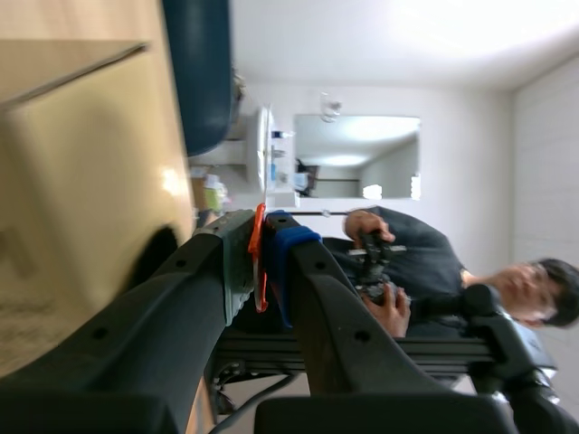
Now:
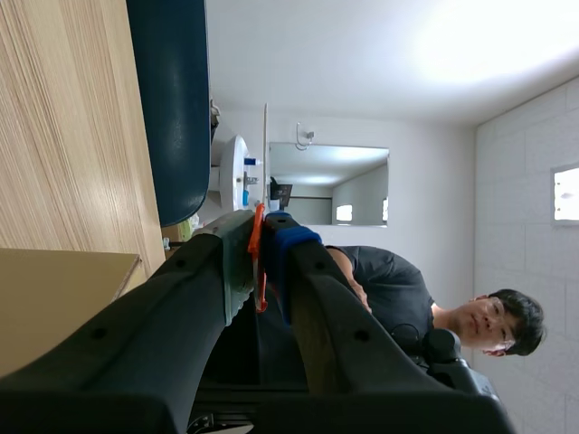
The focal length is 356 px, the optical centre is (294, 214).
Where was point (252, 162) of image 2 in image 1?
[279, 135]
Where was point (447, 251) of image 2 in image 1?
[482, 224]
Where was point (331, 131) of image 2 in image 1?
[358, 101]
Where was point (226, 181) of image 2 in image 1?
[252, 155]
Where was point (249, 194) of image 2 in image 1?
[276, 168]
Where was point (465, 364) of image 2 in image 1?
[508, 317]
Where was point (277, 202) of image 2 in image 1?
[304, 176]
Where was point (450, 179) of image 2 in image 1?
[485, 148]
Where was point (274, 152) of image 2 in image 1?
[300, 129]
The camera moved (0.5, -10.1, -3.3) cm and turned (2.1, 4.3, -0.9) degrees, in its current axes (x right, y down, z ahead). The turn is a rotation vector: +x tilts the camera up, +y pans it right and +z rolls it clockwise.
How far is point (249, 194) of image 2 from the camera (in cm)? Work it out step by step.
In image 1: (276, 168)
Lens distortion: small
With the camera's turn undone = (276, 168) rotated by (-2.1, -4.3, 0.9) degrees = (250, 180)
Shift in y = 180 - 194 = -14 px
Pixels from centre = 180 - 214 = -34 px
Depth = (focal length * move down - pixels from centre * move ahead) / shift = (356 * (-10.1) - (-34) * (-3.3)) / (-14) = (-3595.6 - 112.2) / (-14) = -3707.8 / (-14) = 264.8 cm
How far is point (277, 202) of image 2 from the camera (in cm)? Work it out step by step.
In image 1: (304, 176)
Lens distortion: small
With the camera's turn undone = (304, 176) rotated by (-2.1, -4.3, 0.9) degrees = (278, 189)
Shift in y = 189 - 202 = -13 px
Pixels from centre = 189 - 214 = -25 px
Depth = (focal length * move down - pixels from centre * move ahead) / shift = (356 * (-10.1) - (-25) * (-3.3)) / (-13) = (-3595.6 - 82.5) / (-13) = -3678.1 / (-13) = 282.9 cm
